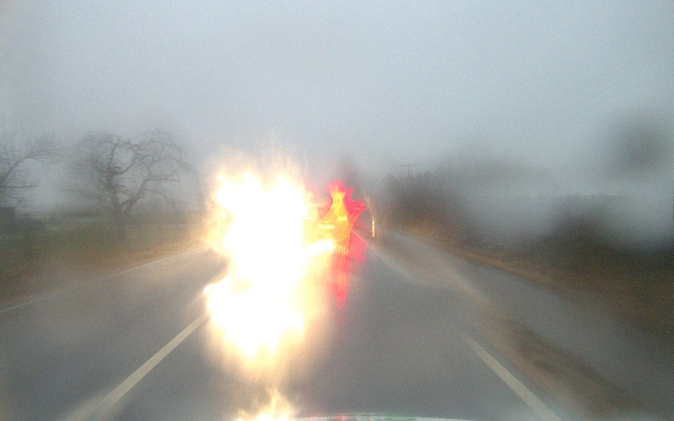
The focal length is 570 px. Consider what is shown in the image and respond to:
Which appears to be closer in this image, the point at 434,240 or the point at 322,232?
the point at 322,232

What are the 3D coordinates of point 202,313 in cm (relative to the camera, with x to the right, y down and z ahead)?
(-191, 138, 769)

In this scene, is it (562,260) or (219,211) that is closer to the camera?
(562,260)

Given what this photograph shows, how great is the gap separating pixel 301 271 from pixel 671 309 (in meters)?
11.3

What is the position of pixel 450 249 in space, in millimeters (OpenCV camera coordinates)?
(4507, 1703, 23584)

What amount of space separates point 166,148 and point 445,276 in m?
31.2

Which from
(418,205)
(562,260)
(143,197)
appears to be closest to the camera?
(562,260)

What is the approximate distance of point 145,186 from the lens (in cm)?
4265

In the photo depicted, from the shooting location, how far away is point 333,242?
1883 cm

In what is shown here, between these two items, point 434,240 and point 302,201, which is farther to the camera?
point 434,240

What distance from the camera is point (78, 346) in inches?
252

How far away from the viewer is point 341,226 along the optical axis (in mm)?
18852

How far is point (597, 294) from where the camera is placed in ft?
37.1

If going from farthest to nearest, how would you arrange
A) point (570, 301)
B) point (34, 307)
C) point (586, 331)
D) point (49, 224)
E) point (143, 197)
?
1. point (143, 197)
2. point (49, 224)
3. point (570, 301)
4. point (34, 307)
5. point (586, 331)

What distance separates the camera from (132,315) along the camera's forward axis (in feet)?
27.2

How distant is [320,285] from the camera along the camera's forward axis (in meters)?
18.8

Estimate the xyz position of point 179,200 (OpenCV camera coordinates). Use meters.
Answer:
(-12.99, -0.52, 45.24)

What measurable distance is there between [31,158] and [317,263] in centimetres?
3015

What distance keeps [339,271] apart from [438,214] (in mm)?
16846

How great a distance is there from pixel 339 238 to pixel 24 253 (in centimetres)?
983

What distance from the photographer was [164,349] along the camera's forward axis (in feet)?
20.3

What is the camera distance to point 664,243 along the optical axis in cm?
1264

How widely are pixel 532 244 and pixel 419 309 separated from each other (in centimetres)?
1060
